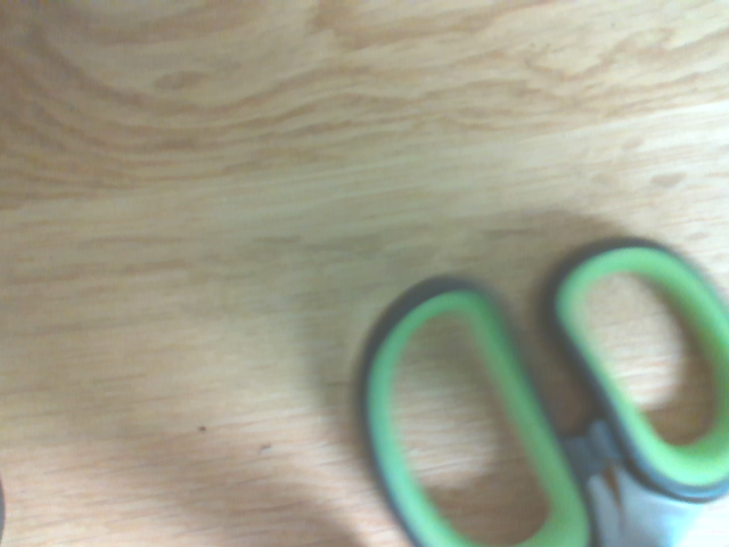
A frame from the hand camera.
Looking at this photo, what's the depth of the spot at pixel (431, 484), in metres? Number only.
0.157
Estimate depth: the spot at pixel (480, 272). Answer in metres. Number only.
0.154
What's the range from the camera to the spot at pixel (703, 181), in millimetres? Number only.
154
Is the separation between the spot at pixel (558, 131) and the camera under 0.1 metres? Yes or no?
no
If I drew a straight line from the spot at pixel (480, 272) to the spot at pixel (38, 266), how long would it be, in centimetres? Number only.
9.8
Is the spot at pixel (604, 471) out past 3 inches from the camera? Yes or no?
yes
